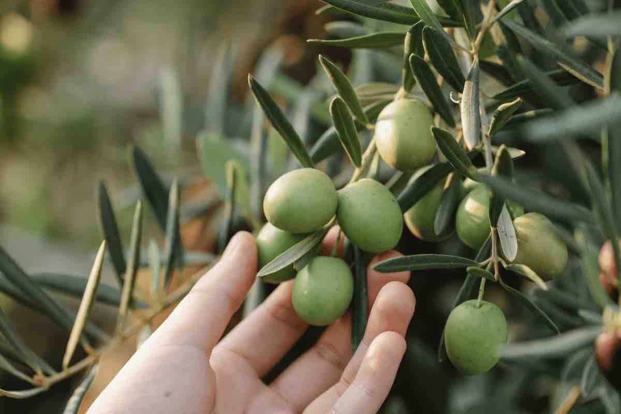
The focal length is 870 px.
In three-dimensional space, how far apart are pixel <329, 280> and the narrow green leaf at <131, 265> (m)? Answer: 0.096 m
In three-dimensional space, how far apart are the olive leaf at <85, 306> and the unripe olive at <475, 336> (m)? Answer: 0.156 m
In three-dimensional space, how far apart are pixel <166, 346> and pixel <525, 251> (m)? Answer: 0.157 m
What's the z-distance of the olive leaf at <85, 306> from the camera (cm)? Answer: 35.4 cm
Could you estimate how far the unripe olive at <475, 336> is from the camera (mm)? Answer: 310 mm
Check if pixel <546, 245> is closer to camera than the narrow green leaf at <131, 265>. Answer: yes
